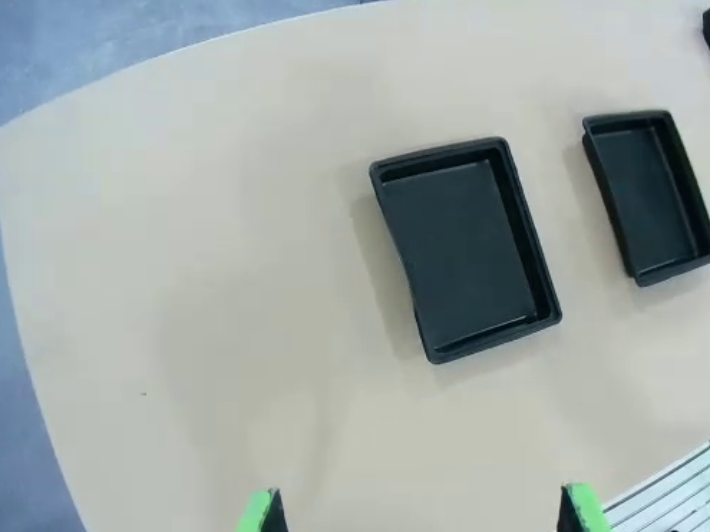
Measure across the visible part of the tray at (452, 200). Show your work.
Physical size ~ 19.2 cm
Edge pixels: (435, 148), (497, 345)
Size in pixels = sqrt((497 - 435)**2 + (345 - 148)**2) = 207 px
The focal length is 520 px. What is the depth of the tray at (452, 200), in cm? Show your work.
Distance = focal length * physical size / size in pixels = 520 * 19.2 / 207 = 48.2 cm
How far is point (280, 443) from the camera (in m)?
0.445
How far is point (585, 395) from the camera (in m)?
0.521
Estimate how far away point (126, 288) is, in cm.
41.3
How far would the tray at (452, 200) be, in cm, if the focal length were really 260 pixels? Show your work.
Distance = focal length * physical size / size in pixels = 260 * 19.2 / 207 = 24.1 cm
